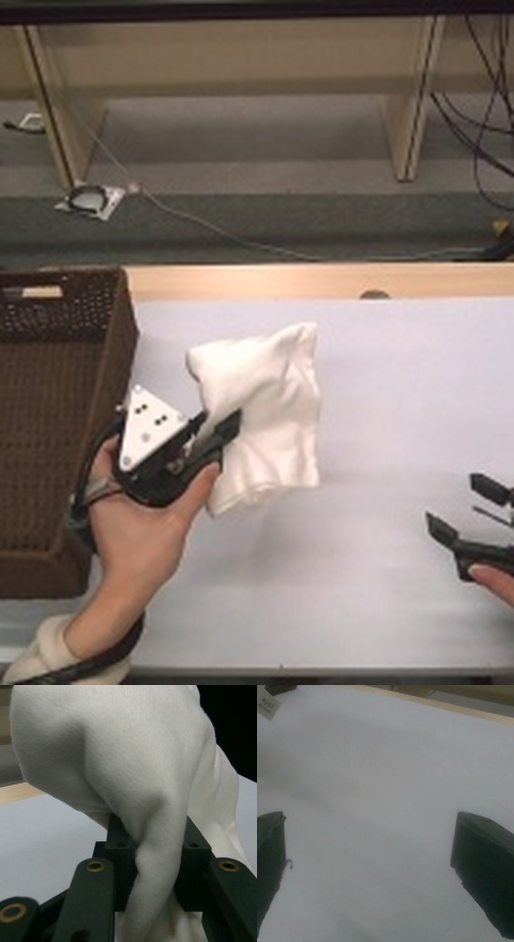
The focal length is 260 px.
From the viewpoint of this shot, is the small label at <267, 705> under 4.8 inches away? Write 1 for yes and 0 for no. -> 0
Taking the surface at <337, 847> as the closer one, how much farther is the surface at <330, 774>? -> 2.8 inches
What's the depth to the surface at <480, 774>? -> 11.2 inches
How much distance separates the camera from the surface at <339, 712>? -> 15.5 inches
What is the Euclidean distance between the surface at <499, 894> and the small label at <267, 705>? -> 9.9 inches
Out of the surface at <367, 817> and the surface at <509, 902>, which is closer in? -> The surface at <509, 902>
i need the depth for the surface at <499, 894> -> 3.1 inches
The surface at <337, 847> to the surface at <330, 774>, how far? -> 3.9 inches
